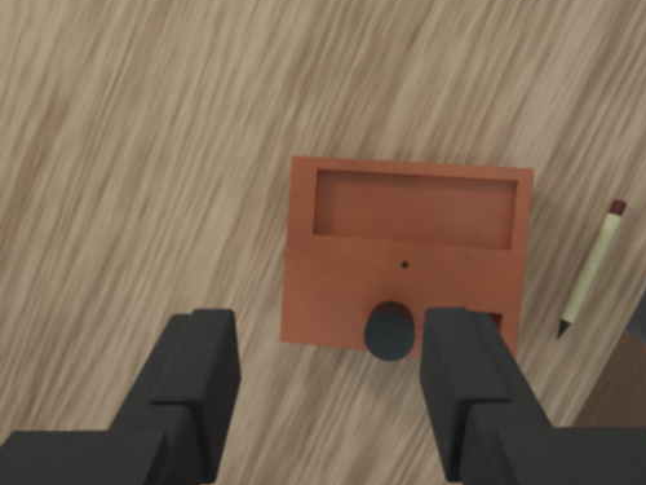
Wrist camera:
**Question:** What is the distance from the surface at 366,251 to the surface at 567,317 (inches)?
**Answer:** 5.8 in

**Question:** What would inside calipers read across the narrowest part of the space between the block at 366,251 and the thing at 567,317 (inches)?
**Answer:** 1.5 in

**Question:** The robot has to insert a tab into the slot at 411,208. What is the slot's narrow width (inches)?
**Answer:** 1.6 in

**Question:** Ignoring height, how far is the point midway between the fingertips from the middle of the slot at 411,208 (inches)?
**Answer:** 1.6 in

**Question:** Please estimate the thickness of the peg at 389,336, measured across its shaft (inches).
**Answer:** 1.1 in

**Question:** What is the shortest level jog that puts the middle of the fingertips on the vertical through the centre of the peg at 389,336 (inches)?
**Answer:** 1.4 in

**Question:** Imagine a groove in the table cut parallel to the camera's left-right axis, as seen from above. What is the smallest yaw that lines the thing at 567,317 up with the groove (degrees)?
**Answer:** 68 deg

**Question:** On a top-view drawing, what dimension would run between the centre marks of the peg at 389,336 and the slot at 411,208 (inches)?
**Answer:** 2.8 in

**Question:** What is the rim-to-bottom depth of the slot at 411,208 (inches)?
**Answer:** 0.3 in

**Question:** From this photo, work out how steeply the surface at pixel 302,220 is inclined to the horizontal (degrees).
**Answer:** 0 deg

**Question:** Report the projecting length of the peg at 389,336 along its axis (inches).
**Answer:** 1.2 in

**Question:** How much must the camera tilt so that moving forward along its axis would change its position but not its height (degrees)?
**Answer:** 79 deg

